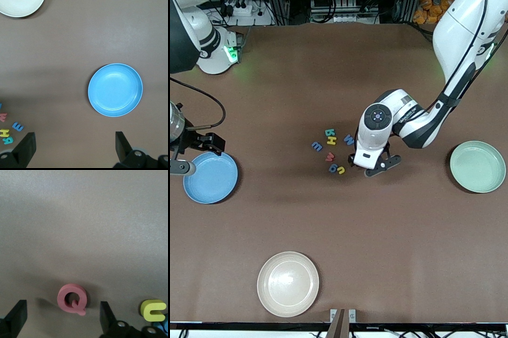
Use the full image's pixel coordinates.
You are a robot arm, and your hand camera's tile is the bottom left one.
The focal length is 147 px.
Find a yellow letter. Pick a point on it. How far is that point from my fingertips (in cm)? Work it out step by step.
Where the fingertips would meet: pixel (63, 309), depth ≈ 16.4 cm
Yellow letter: pixel (153, 309), depth ≈ 15.7 cm
Ahead = object depth − fingertip depth = 15.7 − 16.4 = -0.7 cm
Right of the fingertips ≈ 9.7 cm
Down from the fingertips ≈ -0.3 cm
Total distance = √(ahead² + right² + down²) = √((-0.7)² + 9.7² + (-0.3)²) = 9.7 cm
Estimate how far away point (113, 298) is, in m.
0.163
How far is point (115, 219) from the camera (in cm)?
14.6
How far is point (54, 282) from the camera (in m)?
0.161
